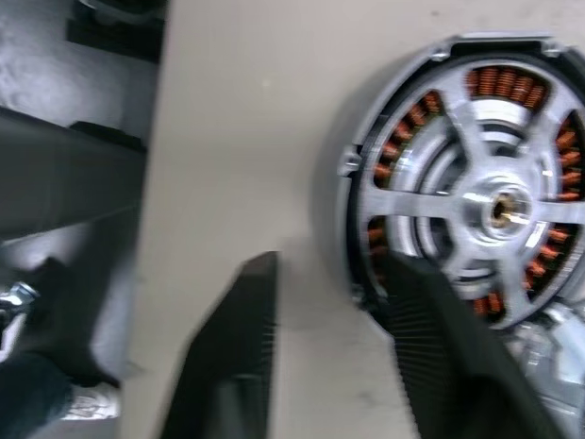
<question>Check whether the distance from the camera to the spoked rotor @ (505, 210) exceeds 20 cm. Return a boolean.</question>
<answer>False</answer>
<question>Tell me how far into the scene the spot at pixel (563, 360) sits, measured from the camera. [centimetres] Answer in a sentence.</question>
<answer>The spot at pixel (563, 360) sits 10.7 cm from the camera.</answer>
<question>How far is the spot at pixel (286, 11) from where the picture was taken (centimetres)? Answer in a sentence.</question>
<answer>The camera is separated from the spot at pixel (286, 11) by 10.0 cm.</answer>
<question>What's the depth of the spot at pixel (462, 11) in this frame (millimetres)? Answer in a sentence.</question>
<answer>Along the camera's viewing axis, the spot at pixel (462, 11) is 113 mm out.</answer>
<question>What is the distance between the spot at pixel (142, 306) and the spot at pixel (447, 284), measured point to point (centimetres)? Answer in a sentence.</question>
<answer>A straight line from the spot at pixel (142, 306) to the spot at pixel (447, 284) would be 8.4 cm long.</answer>
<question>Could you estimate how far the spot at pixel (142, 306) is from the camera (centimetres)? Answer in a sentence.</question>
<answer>The estimated depth of the spot at pixel (142, 306) from the camera is 10.9 cm.</answer>
